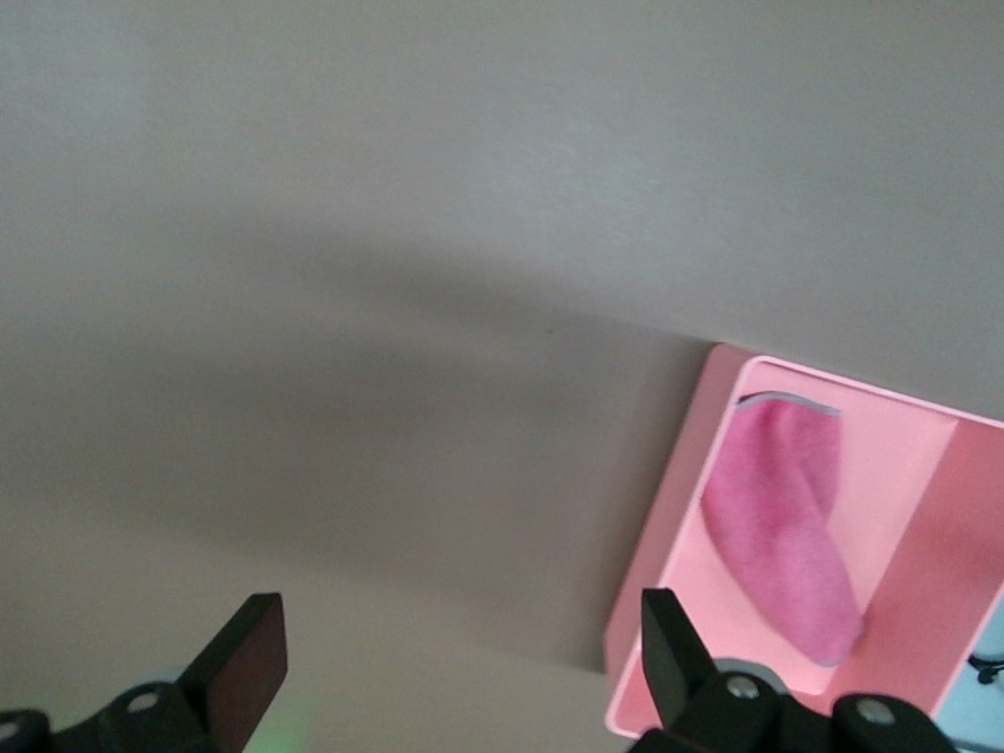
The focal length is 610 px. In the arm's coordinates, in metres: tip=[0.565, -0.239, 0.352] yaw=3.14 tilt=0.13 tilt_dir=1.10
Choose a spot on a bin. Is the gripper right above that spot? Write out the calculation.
Bin: at (669, 567)
Spot straight below the gripper: (513, 352)
Gap right in the image ≈ 0.117 m
Gap up in the image ≈ -0.143 m
Image right, in the arm's axes = (cos(yaw), sin(yaw)) = (cos(3.14), sin(3.14)) = (-1.000, 0.002)
Image up, in the arm's axes = (-sin(yaw), cos(yaw)) = (-0.002, -1.000)
Move = gap right × image right + gap up × image up = 0.117 × (-1.000, 0.002) + (-0.143) × (-0.002, -1.000) = (-0.117, 0.143) m
Target = tip + move = (0.565, -0.239) + (-0.117, 0.143) = (0.448, -0.096) m
Length of the move = √((-0.117)² + 0.143²) = 0.185 m
Lined up (within 0.02 m)? 0.185 ≥ 0.02, so no
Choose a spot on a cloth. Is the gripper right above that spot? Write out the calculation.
Cloth: at (785, 526)
Spot straight below the gripper: (513, 352)
Gap right in the image ≈ 0.227 m
Gap up in the image ≈ -0.142 m
Image right, in the arm's axes = (cos(yaw), sin(yaw)) = (cos(3.14), sin(3.14)) = (-1.000, 0.002)
Image up, in the arm's axes = (-sin(yaw), cos(yaw)) = (-0.002, -1.000)
Move = gap right × image right + gap up × image up = 0.227 × (-1.000, 0.002) + (-0.142) × (-0.002, -1.000) = (-0.227, 0.142) m
Target = tip + move = (0.565, -0.239) + (-0.227, 0.142) = (0.338, -0.097) m
Length of the move = √((-0.227)² + 0.142²) = 0.268 m
Lined up (within 0.02 m)? 0.268 ≥ 0.02, so no
